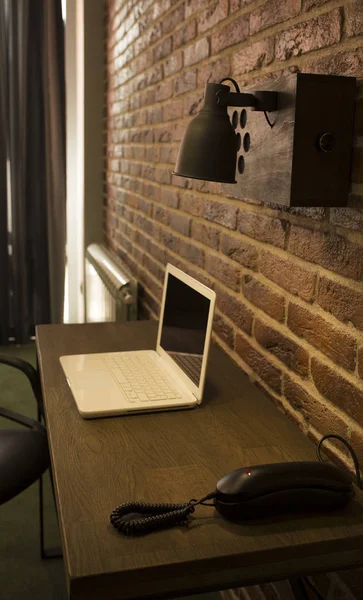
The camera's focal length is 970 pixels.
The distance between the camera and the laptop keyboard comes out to 1.8 metres.
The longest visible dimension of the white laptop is 0.3 metres.
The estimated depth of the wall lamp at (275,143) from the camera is 1.6 metres.
